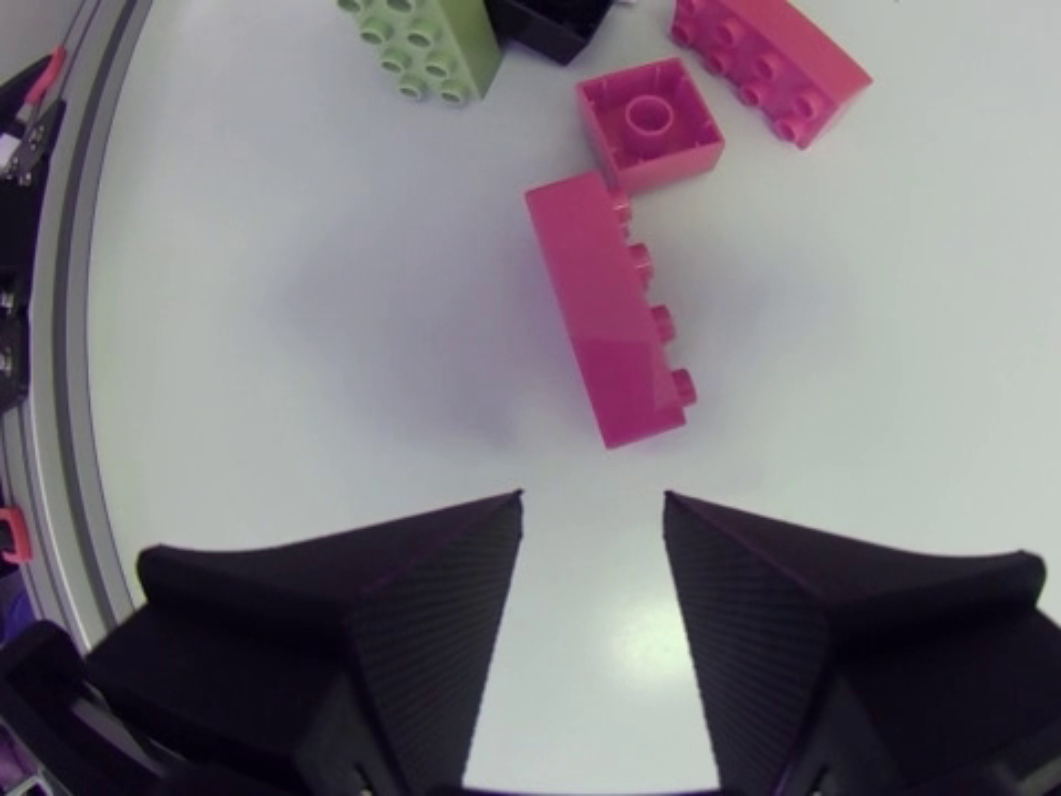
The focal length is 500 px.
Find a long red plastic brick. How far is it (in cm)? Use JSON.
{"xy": [602, 268], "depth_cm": 11.2}
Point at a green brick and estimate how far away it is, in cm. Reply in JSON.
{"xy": [429, 34], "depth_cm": 10.3}
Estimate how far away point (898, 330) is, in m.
0.141
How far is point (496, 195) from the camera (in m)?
0.145
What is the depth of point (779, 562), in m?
0.053
